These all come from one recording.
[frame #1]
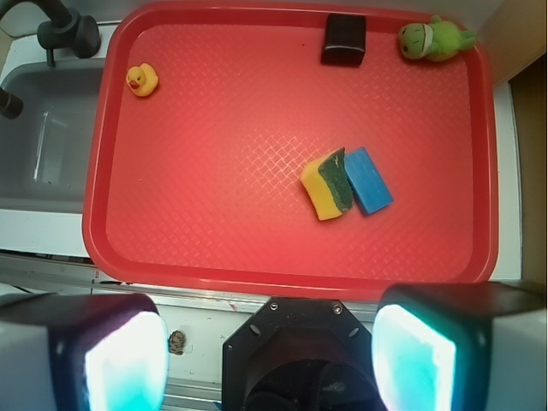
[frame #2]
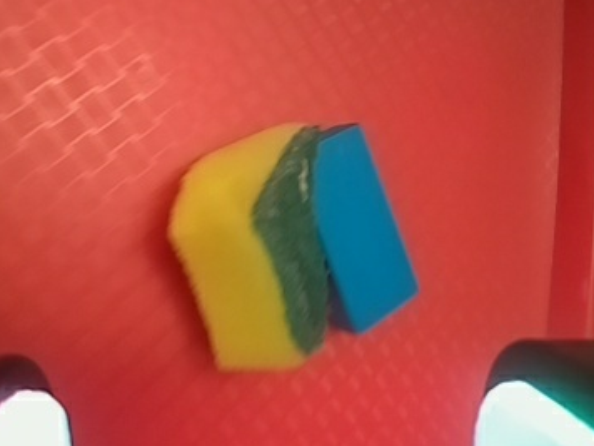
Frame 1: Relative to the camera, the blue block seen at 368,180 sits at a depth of 265 mm.
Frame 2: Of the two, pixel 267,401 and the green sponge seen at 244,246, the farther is pixel 267,401.
